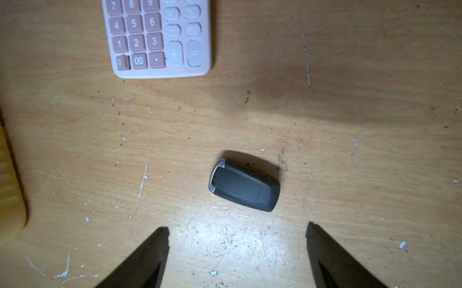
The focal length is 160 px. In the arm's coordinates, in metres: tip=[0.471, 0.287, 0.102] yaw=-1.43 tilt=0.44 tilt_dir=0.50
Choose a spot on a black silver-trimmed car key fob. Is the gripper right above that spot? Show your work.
Black silver-trimmed car key fob: pixel (251, 188)
Going straight down, the gripper lands at: (246, 191)
Offset right in the picture ≈ 0.005 m
Offset up in the picture ≈ 0.002 m
Picture right, in the arm's axes = (cos(yaw), sin(yaw)) = (cos(-1.43), sin(-1.43)) = (0.140, -0.990)
Picture up, in the arm's axes = (-sin(yaw), cos(yaw)) = (0.990, 0.140)
Move = offset right · picture right + offset up · picture up = 0.005 · (0.140, -0.990) + 0.002 · (0.990, 0.140) = (0.003, -0.005) m
Target = tip + move = (0.471, 0.287) + (0.003, -0.005) = (0.474, 0.282) m
Distance to move = √(0.003² + (-0.005)²) = 0.006 m
Lined up (within 0.02 m)? 0.006 < 0.02, so yes
